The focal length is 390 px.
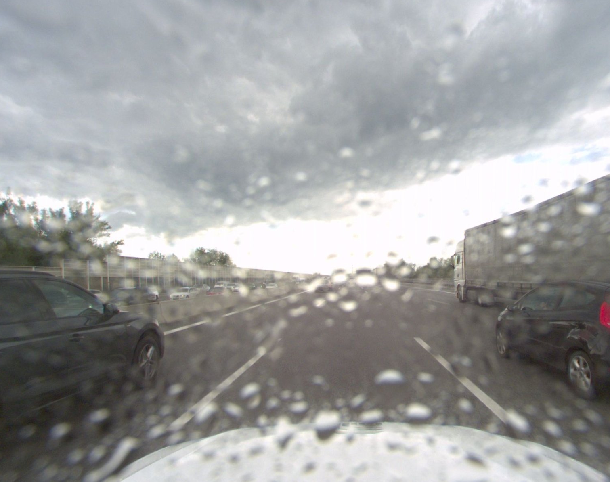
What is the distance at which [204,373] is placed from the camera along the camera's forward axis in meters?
6.63

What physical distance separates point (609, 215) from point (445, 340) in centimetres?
512

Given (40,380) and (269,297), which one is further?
(269,297)

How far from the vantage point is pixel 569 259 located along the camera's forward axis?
423 inches

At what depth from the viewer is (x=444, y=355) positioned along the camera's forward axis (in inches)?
285

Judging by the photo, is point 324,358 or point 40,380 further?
point 324,358

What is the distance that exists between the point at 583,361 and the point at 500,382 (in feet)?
4.05

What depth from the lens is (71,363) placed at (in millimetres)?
4275

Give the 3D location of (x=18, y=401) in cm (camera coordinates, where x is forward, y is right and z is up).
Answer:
(367, -253, -142)

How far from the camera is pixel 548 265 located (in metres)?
11.9

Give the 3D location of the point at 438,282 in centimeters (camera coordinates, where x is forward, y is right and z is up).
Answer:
(6307, 2239, -687)

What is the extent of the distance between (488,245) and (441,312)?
4.28m

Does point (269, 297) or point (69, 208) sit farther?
point (69, 208)

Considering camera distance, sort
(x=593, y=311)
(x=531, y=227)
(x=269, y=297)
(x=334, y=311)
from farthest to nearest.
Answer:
1. (x=269, y=297)
2. (x=334, y=311)
3. (x=531, y=227)
4. (x=593, y=311)

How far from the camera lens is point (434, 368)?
6225mm

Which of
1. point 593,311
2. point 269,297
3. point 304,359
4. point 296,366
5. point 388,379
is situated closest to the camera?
point 593,311

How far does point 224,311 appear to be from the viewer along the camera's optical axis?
65.8 feet

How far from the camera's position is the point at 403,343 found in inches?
348

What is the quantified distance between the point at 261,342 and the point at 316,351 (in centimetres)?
202

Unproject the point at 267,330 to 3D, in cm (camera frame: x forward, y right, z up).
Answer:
(1194, -110, -272)

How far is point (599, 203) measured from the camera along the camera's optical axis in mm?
9486

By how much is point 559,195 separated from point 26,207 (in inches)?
3549

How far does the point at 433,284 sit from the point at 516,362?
64.9 metres
